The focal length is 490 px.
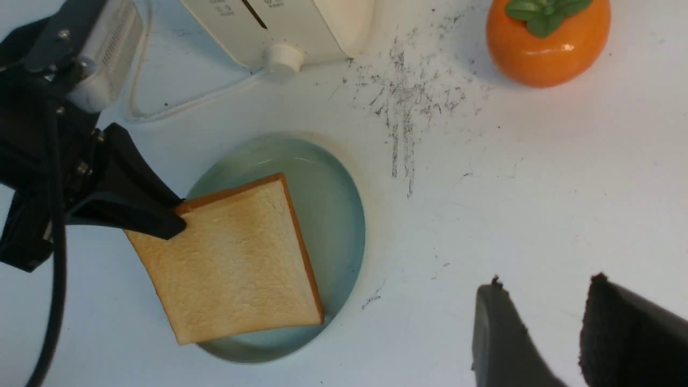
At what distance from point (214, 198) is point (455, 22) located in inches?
9.97

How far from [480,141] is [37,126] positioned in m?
0.29

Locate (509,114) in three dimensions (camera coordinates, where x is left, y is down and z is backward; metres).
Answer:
(-0.121, -0.068, -0.380)

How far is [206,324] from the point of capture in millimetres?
388

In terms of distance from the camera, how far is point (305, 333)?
38.4 cm

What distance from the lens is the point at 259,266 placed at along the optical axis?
0.36m

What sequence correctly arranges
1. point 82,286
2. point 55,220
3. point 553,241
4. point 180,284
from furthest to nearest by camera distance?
point 82,286 → point 180,284 → point 553,241 → point 55,220

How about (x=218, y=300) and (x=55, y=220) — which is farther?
(x=218, y=300)

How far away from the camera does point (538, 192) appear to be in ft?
1.16

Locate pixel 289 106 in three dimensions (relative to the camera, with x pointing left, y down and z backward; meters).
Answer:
(0.062, -0.091, -0.464)

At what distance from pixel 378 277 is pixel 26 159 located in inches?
9.48

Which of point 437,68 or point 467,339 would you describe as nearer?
point 467,339

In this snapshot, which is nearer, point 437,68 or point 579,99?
point 579,99

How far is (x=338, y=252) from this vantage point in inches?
15.41

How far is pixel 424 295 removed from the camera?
14.22 inches

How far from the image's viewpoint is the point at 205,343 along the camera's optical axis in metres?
0.40

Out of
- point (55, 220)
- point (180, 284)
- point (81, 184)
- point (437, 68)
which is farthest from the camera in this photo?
point (437, 68)

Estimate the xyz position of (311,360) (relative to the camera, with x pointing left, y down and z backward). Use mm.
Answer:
(33, 122, -379)

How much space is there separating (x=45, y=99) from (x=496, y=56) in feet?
0.94

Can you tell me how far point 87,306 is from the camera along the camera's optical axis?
0.48 metres

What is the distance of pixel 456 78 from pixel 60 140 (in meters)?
0.29

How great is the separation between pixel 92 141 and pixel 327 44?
19.6 cm

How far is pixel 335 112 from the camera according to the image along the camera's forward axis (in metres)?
0.44
